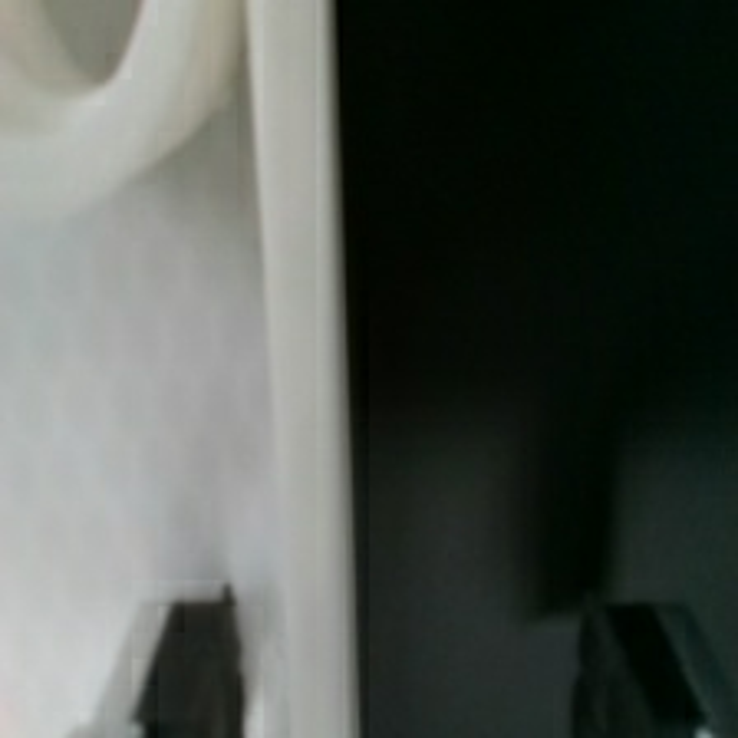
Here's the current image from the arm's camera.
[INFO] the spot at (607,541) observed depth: 9.4 cm
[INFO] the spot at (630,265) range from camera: 8.5 cm
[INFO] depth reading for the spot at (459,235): 8.3 cm
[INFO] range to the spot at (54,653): 9.5 cm
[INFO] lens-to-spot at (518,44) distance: 7.8 cm
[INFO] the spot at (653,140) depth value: 8.2 cm
